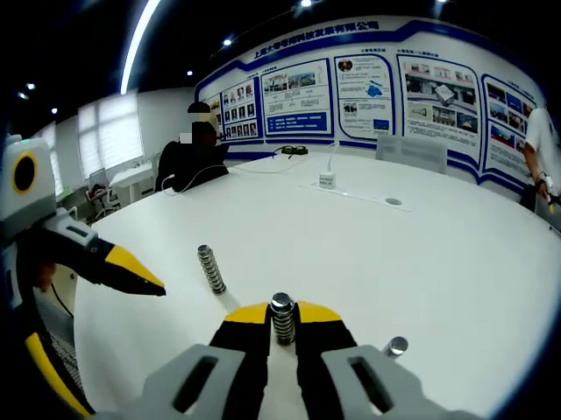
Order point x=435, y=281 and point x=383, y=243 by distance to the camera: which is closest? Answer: point x=435, y=281
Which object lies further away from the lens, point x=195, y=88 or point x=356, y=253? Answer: point x=195, y=88
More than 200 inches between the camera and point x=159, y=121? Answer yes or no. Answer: no
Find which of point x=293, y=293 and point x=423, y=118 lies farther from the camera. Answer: point x=423, y=118
